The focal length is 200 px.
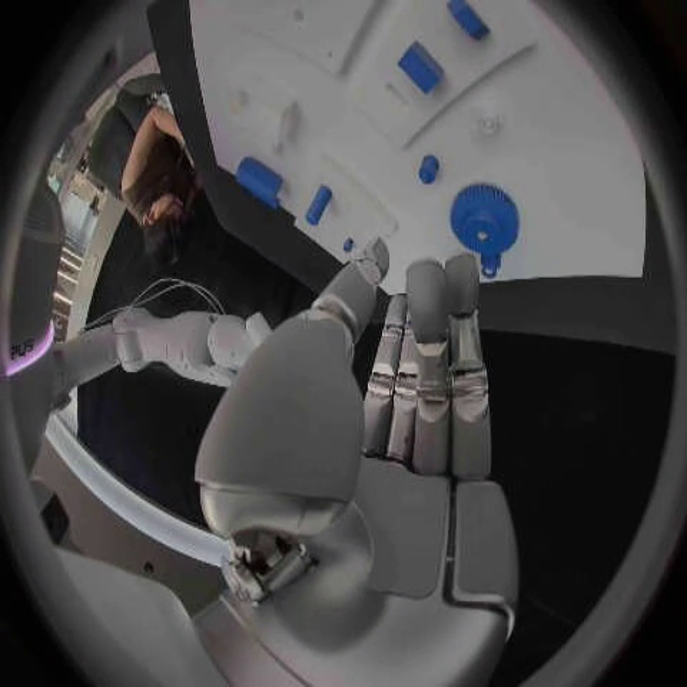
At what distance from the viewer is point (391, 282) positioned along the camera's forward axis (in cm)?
32.8

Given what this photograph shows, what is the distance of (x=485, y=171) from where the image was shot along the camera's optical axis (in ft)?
0.312

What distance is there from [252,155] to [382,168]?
172mm

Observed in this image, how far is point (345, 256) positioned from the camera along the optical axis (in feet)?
0.980

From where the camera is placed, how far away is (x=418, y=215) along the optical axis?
17.4 centimetres

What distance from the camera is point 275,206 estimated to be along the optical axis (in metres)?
0.262

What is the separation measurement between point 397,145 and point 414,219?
76mm

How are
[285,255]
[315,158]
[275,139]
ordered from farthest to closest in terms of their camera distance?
[285,255] → [315,158] → [275,139]

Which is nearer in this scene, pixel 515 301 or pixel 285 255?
pixel 515 301

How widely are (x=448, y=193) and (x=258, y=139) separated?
8.11 inches

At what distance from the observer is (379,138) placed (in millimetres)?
119

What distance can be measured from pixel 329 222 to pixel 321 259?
0.165 metres

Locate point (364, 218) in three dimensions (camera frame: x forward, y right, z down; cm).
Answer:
(20.4, 2.2, -11.6)

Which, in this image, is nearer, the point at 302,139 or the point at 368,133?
the point at 368,133

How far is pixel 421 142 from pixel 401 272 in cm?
18.4

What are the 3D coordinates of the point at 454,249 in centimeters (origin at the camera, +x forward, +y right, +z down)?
(18.4, 12.2, -8.4)

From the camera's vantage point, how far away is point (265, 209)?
0.312 m

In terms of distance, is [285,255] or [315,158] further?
[285,255]

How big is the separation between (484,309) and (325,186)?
257mm

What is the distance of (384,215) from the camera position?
18.9 cm

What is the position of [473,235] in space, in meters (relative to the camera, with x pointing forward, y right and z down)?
(0.134, 0.110, -0.075)

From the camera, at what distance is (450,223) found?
15.9cm

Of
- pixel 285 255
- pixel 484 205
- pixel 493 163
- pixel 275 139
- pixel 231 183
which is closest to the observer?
pixel 493 163
